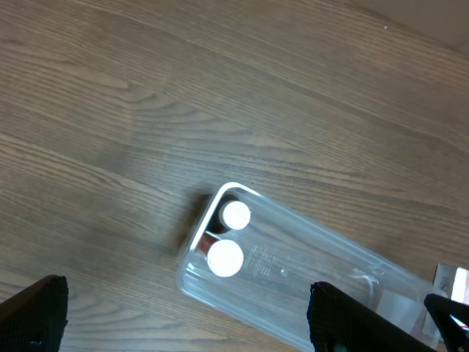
how far in front of the tool tip is the white round cap near [224, 258], along the approach
(Unit: centimeters) Roughly is fine. Spell it out.
Answer: seventeen centimetres
How far should the hand move laterally to line up with the white round cap near [224, 258] (centimeters)? Roughly is fine. Spell it out.
Answer: right by three centimetres
